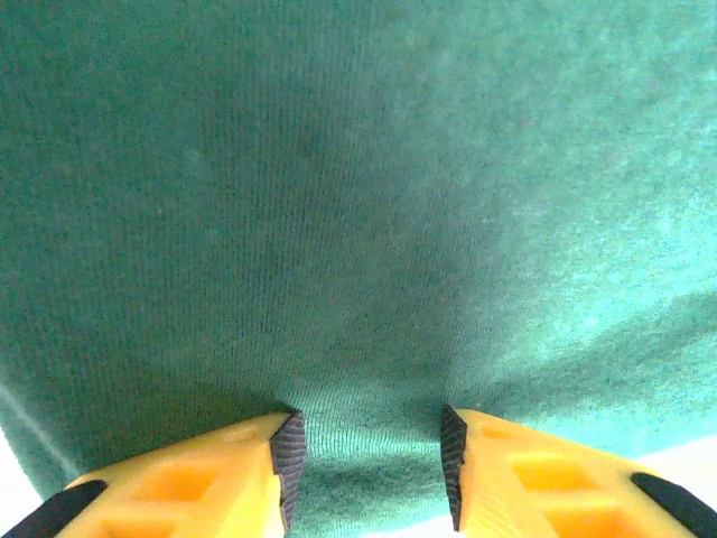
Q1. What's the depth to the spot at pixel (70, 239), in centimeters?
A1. Approximately 6.5 cm.

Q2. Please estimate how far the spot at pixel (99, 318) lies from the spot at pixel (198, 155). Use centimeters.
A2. Approximately 3.1 cm.

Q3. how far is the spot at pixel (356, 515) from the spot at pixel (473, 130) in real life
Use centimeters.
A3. Approximately 9.4 cm.

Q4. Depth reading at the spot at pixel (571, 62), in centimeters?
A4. Approximately 7.6 cm.

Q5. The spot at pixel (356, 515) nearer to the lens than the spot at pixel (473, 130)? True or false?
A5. False.

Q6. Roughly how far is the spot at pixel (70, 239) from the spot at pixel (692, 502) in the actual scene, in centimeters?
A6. Approximately 9.4 cm.

